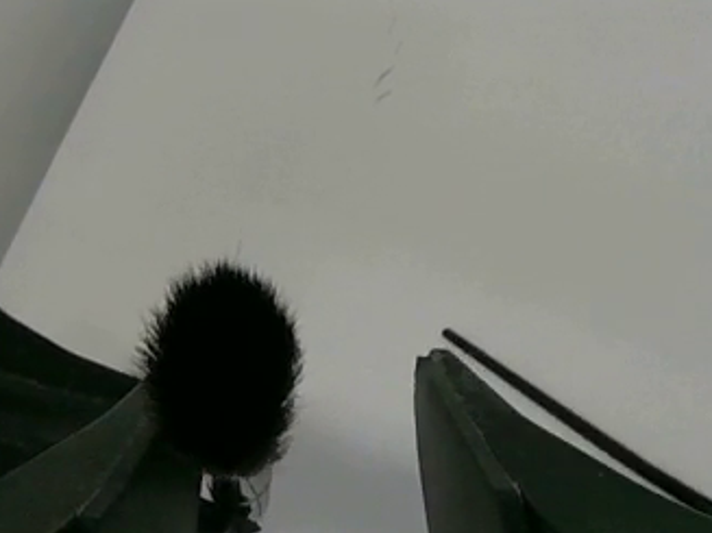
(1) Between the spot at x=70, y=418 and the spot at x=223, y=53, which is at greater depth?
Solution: the spot at x=223, y=53
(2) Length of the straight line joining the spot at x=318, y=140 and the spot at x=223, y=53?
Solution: 160 millimetres
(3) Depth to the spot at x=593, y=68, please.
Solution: 465 millimetres
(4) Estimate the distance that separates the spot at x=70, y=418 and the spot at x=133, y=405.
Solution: 47 millimetres
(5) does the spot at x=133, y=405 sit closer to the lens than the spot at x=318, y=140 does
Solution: yes
